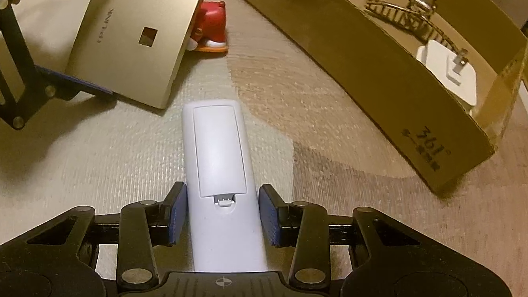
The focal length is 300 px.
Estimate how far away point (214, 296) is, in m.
0.052
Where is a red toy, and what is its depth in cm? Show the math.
Pixel: (209, 29)
Opposite edges: (207, 1), (207, 52)
Size in the image = 52 - 1 = 51 px
Real size ~ 3.7 cm
Distance = focal length * real size / size in the image = 300 * 3.7 / 51 = 21.8 cm
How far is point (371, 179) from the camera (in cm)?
17.0
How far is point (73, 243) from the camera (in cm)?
6.5
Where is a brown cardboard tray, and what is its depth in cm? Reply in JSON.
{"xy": [369, 57], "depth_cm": 16.3}
